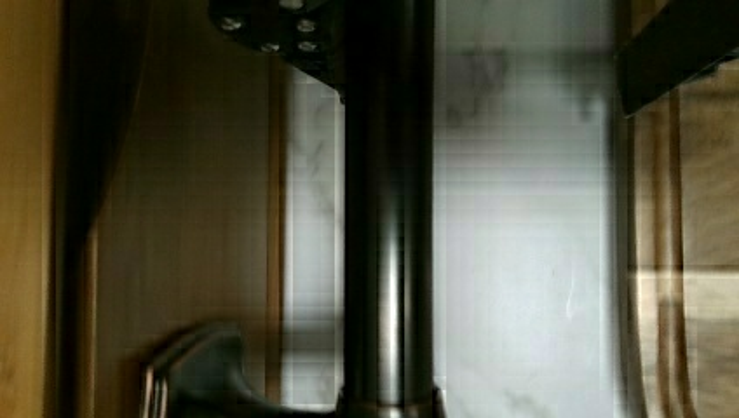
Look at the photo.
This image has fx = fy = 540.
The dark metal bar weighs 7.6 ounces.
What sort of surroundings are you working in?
I seem to be indoors, close to wooden panels and a pale, marbled surface.

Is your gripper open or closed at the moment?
It looks open, with the black parts at the top set well apart.

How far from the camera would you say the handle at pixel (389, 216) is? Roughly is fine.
About 12 cm

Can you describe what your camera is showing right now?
I see a blurry close-up of a dark, shiny metal bar with a flared fitting near its lower end. Behind it are brown wooden panels and a pale, faintly veined surface. Black parts, one of them with several screws, reach in from the top.

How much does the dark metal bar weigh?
The dark metal bar weighs 7.6 ounces.

